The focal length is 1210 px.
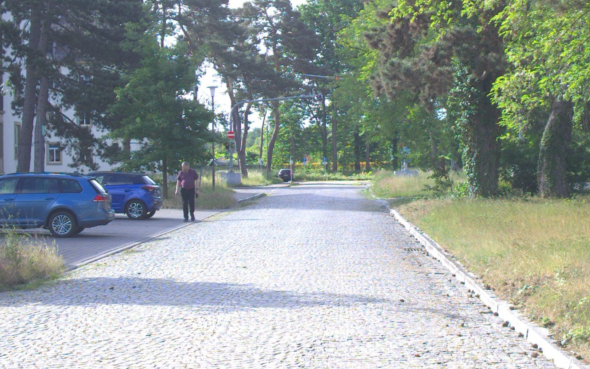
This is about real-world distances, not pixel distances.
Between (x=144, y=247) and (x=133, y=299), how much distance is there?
11378 millimetres

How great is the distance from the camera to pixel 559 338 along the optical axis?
33.9ft

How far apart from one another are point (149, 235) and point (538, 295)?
1696cm

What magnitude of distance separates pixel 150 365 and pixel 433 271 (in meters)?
9.58

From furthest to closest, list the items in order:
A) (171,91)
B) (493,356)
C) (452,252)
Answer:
1. (171,91)
2. (452,252)
3. (493,356)

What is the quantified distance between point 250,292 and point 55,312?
280 centimetres

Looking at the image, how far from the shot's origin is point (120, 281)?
16764mm

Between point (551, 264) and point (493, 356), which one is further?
point (551, 264)

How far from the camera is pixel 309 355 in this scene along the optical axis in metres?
9.78

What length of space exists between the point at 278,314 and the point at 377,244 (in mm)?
11783

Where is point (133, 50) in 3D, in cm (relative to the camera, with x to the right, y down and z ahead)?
(-773, -636, 5801)

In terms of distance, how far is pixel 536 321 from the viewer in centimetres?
1143

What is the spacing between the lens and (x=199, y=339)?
1065 centimetres

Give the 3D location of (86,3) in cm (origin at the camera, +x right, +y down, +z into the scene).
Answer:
(-947, -817, 5505)

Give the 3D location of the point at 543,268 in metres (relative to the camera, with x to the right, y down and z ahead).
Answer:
(2.93, 0.98, 14.27)

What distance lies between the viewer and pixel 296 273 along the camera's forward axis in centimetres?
1745

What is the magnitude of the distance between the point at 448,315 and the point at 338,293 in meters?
2.23

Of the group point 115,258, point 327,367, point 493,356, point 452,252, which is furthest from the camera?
point 115,258

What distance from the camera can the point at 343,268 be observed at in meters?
18.4

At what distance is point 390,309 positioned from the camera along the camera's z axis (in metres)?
12.9

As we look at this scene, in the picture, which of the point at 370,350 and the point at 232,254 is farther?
the point at 232,254

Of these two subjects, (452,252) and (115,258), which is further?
(115,258)

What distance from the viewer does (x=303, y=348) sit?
10.1m
